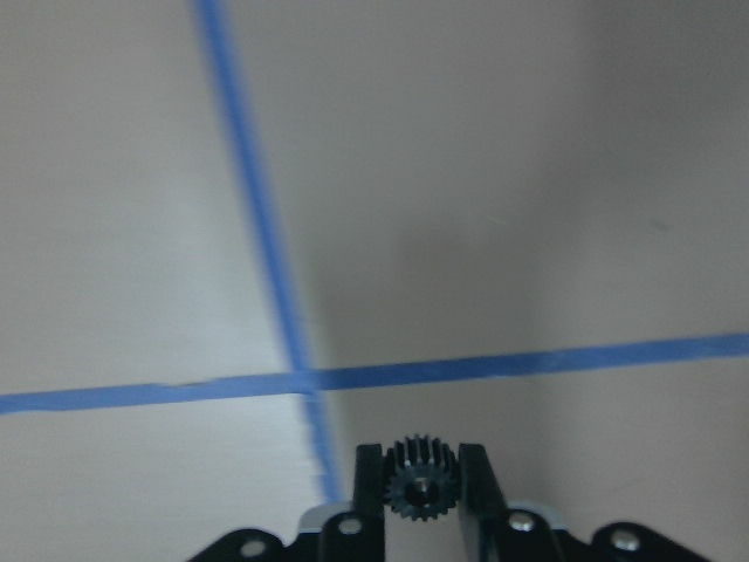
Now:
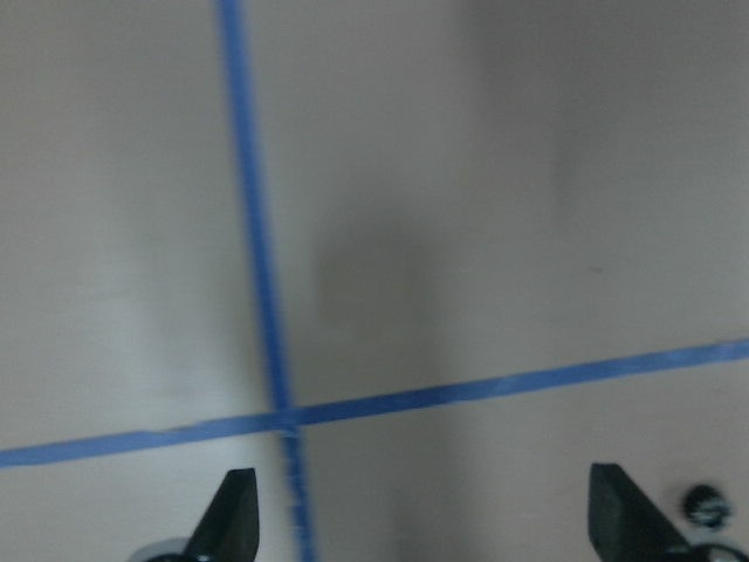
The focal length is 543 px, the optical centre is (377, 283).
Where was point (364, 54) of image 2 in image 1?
out of view
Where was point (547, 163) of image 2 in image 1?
[681, 111]
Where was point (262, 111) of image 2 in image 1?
[354, 45]
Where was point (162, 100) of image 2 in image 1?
[246, 31]
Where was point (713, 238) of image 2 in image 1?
out of view
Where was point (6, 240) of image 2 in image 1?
[86, 180]
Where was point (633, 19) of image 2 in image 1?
out of view
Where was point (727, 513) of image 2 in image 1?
out of view
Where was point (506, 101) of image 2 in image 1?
[638, 35]
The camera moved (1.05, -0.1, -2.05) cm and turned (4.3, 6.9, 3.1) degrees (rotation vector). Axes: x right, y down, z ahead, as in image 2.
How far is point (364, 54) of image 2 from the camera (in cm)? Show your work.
Match in image 1: out of view, so can't triangulate
Estimated depth ≈ 22.6 cm
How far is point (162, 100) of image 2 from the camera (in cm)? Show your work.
Match in image 1: (246, 31)
Lens distortion: small
With the camera's turn undone = (246, 31) rotated by (-4.3, -6.9, -3.1) degrees = (167, 80)
Shift in y = 80 - 100 = -20 px
Pixels from centre = 80 - 283 = -203 px
Depth = (focal length · move down - pixels from centre · move ahead) / shift = (543 · (-0.1) - (-203) · (-2.05)) / (-20) = (-54.3 - 416.15) / (-20) = -470.45 / (-20) = 23.5 cm
